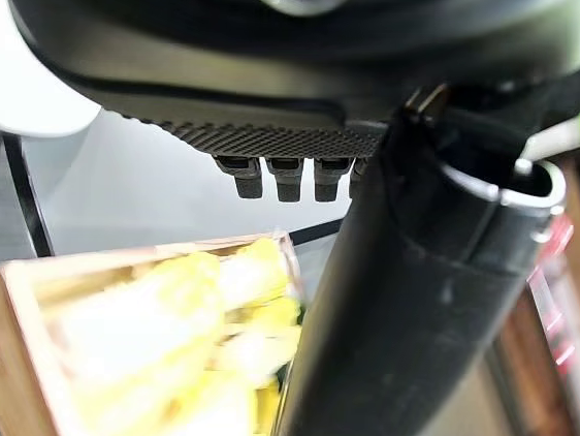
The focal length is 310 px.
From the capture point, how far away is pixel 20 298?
0.232 m

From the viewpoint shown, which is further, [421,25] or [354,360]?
[354,360]

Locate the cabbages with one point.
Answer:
(180,338)

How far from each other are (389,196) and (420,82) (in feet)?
0.060

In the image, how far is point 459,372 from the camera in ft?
0.199

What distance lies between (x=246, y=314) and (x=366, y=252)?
18.02 inches

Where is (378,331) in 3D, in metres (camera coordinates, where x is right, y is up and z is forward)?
(0.018, -0.023, 0.060)

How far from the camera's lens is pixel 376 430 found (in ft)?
0.234

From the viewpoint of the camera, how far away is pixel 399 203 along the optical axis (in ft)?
0.172

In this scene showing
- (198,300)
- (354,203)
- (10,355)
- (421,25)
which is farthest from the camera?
(198,300)

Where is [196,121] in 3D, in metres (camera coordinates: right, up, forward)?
(-0.020, 0.020, 0.070)

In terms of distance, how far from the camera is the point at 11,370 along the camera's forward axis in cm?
22.3

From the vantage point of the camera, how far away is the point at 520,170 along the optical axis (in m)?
0.051

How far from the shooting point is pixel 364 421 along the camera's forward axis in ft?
0.233

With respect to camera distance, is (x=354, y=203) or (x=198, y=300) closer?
(x=354, y=203)

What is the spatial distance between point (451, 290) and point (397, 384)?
1.04 inches

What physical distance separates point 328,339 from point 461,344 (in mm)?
27

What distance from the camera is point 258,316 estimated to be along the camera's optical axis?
49.4cm
